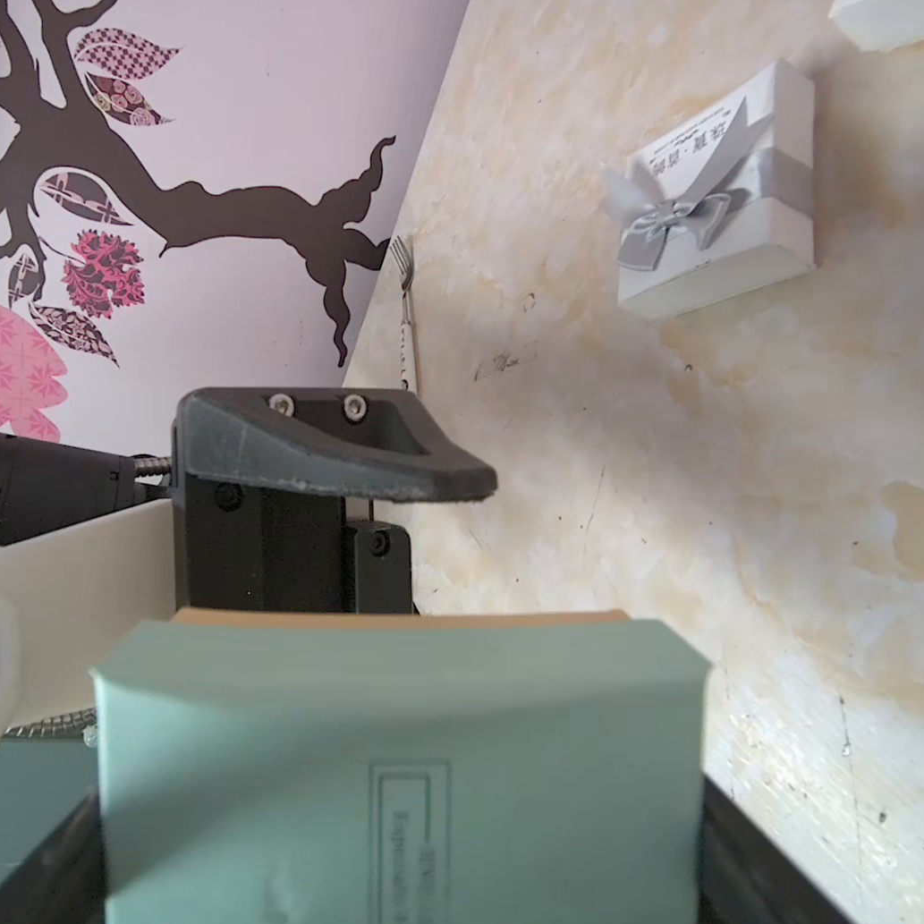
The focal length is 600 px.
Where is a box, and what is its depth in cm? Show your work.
Pixel: (740, 245)
Endpoints: (691, 119), (747, 291)
Size in the image = sqrt((747 - 691)^2 + (291 - 119)^2) = 181 px
Physical size: about 7.5 cm
Depth = focal length * physical size / size in the image = 600 * 7.5 / 181 = 24.9 cm
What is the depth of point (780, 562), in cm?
23.2
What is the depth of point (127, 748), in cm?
6.8
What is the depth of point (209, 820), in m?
0.068
